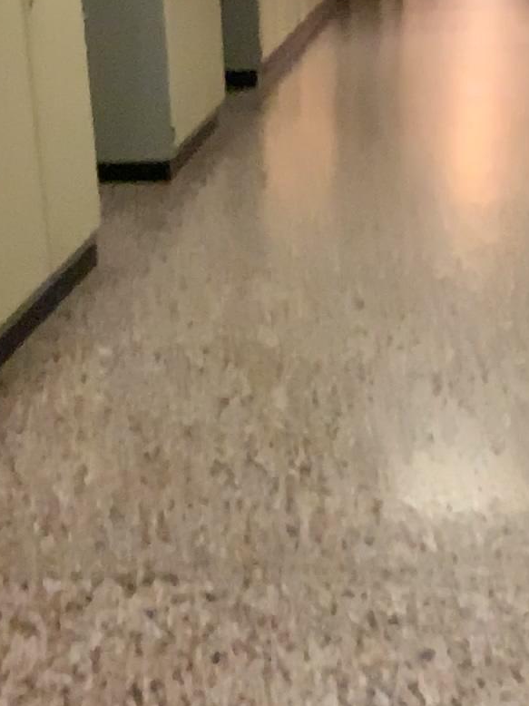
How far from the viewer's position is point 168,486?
3.41 metres

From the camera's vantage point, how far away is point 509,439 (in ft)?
11.8

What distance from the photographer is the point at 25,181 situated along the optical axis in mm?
4235

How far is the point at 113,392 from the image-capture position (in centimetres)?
400

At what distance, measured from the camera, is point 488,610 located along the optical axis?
2.80 m

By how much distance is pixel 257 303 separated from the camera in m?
4.70

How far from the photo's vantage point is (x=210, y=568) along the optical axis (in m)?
3.02
